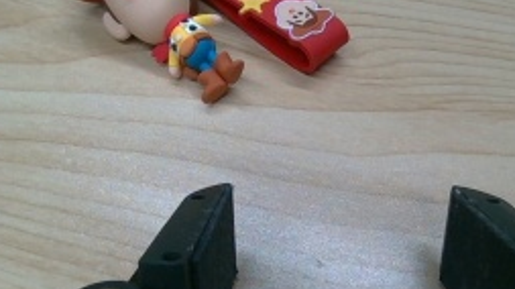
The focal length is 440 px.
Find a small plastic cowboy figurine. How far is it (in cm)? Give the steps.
Location: (190, 53)
Endpoints: (169, 22), (237, 80)
Apparent size = √((237 - 169)² + (80 - 22)²) = 89 px
Physical size ≈ 2.7 cm
Distance = focal length · physical size / apparent size = 440 · 2.7 / 89 = 13.3 cm
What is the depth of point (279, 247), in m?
0.114
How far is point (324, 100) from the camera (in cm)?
13.7
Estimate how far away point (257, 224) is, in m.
0.117
